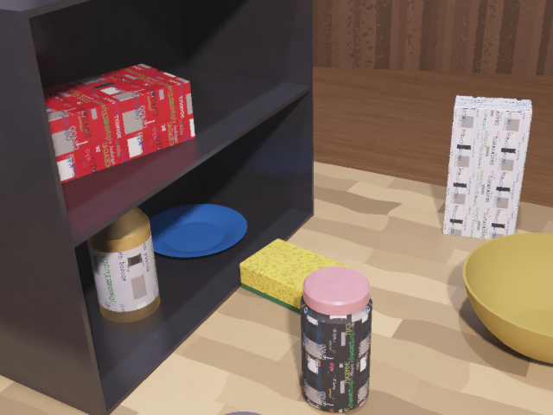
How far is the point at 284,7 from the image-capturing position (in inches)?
34.24

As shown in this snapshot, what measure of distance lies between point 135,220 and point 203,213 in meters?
0.240

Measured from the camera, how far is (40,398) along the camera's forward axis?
27.00 inches

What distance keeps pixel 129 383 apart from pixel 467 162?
1.597 feet

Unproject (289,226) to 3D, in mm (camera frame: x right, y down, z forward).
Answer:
(17, 27, 956)

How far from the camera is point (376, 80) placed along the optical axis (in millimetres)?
3545

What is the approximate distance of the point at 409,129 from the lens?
2.961 metres

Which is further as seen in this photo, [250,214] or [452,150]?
[250,214]

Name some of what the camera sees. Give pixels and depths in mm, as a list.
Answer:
- plate (196, 230): 948 mm
- bottle (125, 268): 747 mm

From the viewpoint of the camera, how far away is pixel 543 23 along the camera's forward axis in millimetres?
3417

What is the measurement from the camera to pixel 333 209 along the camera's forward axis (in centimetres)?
100.7

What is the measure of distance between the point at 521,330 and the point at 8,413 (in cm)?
49.2

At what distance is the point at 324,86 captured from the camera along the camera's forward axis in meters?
3.488

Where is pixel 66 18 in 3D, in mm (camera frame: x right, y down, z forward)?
(-232, -209, 774)

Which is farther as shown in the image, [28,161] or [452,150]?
[452,150]

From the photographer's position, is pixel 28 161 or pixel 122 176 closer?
pixel 28 161

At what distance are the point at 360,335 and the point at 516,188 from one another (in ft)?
1.226

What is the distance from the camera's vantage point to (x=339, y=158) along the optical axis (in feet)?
8.922
